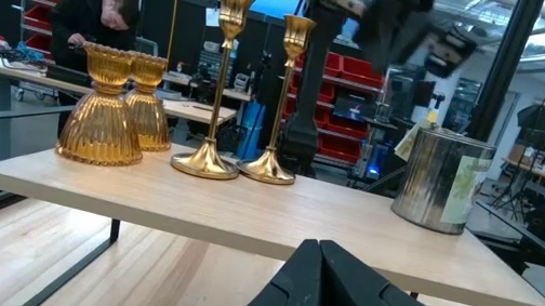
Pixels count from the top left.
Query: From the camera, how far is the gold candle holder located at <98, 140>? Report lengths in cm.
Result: 28.8
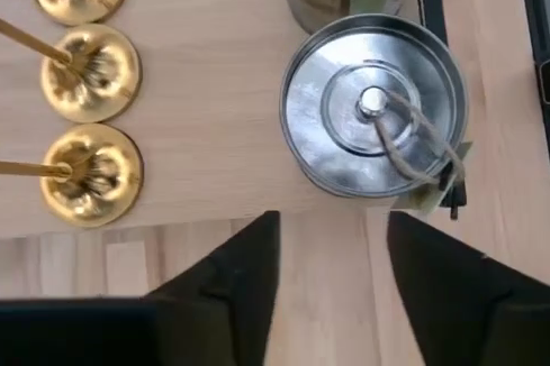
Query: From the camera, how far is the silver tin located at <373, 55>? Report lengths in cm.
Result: 14.9
